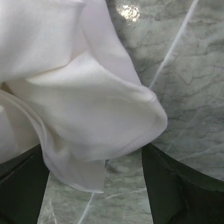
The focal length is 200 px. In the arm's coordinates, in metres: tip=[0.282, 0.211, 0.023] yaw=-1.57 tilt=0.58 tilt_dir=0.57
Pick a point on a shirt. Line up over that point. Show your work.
Shirt: pixel (83, 112)
Spot straight below the gripper: (96, 146)
Error right in the picture ≈ 0.002 m
Error up in the picture ≈ 0.035 m
Picture right, in the arm's axes = (cos(yaw), sin(yaw)) = (cos(-1.57), sin(-1.57)) = (0.001, -1.000)
Picture up, in the arm's axes = (-sin(yaw), cos(yaw)) = (1.000, 0.001)
Move = error right × picture right + error up × picture up = 0.002 × (0.001, -1.000) + 0.035 × (1.000, 0.001) = (0.035, -0.002) m
Target = tip + move = (0.282, 0.211) + (0.035, -0.002) = (0.317, 0.209) m
Distance to move = √(0.035² + (-0.002)²) = 0.035 m
Lined up before the move (within 0.02 m)? 0.035 ≥ 0.02, so no
